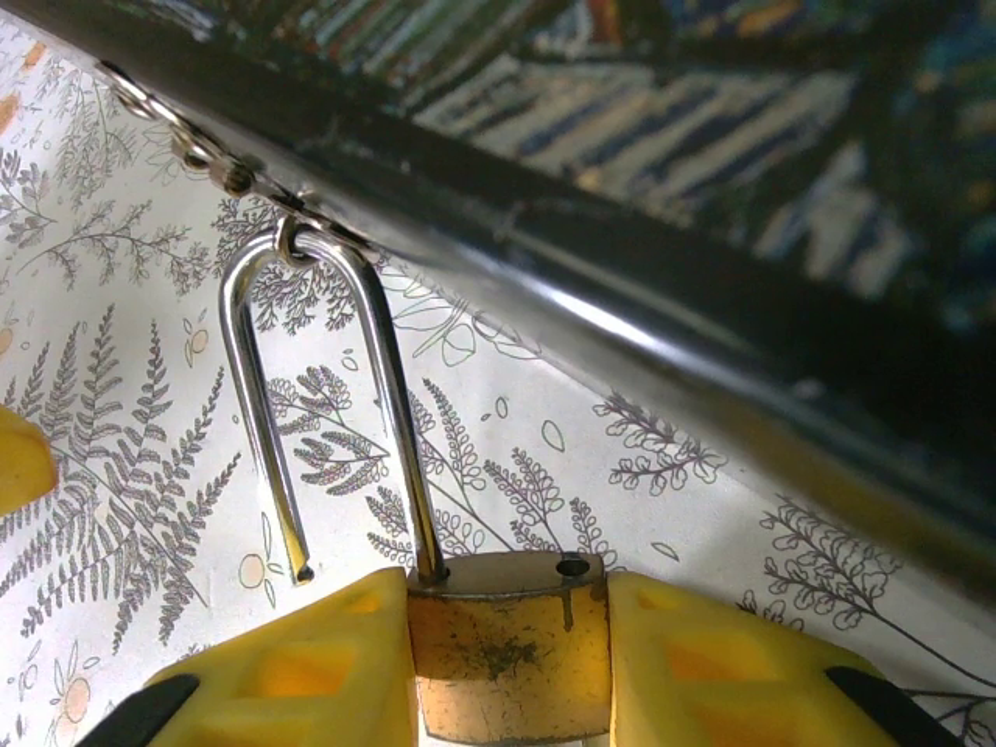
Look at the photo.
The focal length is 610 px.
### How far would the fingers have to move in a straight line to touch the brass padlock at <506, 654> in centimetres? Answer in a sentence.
From the end effector fingertips to the brass padlock at <506, 654> it is 1.1 cm.

